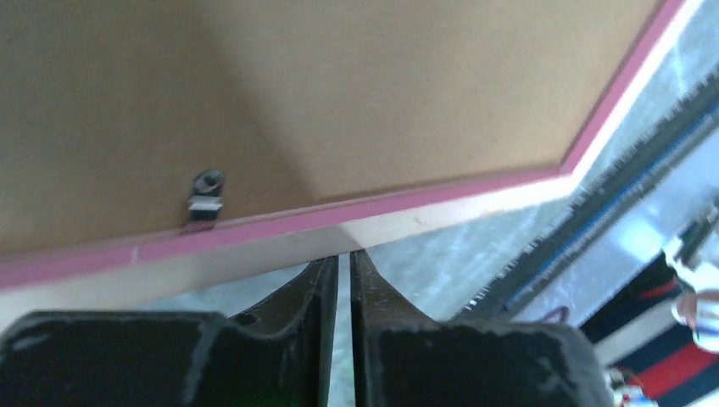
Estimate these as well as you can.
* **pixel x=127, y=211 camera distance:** 0.101 metres.
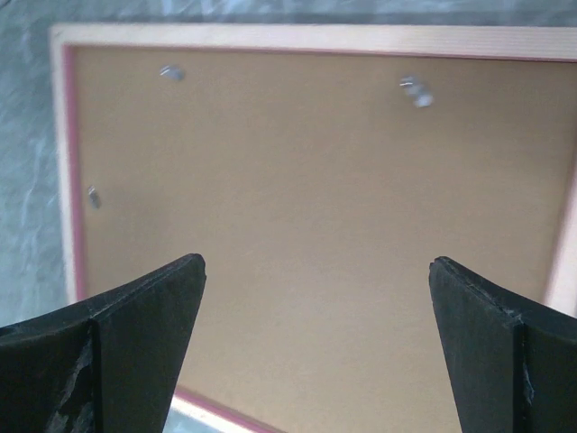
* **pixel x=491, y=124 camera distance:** 0.223 metres.
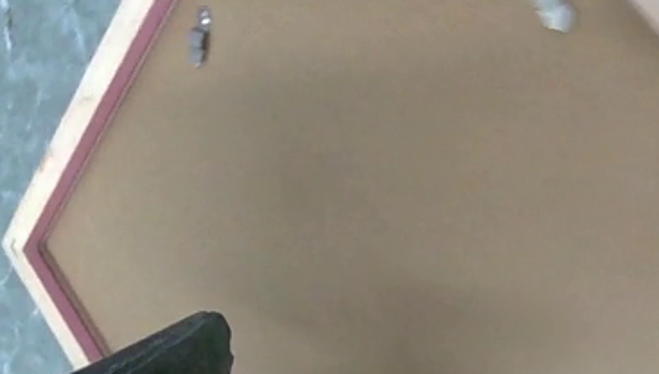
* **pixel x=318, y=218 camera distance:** 0.309 metres.
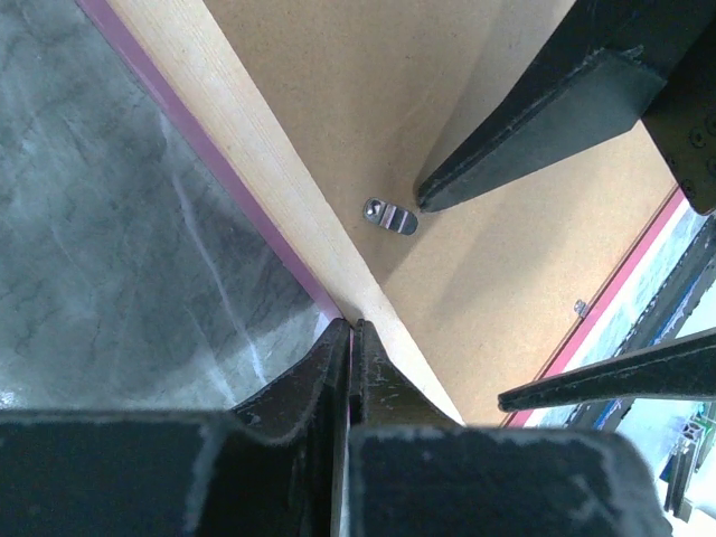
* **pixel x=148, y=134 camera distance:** 0.111 metres.
